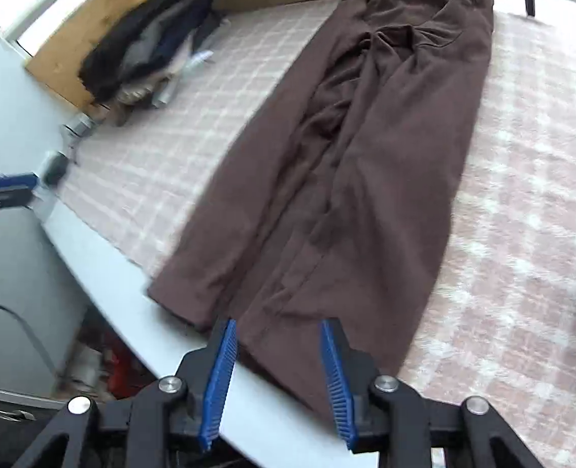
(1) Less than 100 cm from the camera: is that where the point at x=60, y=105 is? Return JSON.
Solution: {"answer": true}
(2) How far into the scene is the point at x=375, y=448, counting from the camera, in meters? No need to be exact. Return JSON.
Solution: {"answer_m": 0.06}
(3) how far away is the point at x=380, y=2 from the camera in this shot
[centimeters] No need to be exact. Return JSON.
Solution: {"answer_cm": 36}
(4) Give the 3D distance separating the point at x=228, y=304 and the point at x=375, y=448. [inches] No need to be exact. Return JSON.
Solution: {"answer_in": 9}
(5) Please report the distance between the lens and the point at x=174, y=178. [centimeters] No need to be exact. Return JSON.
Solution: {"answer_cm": 40}
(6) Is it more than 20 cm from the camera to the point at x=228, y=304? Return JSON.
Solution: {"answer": true}
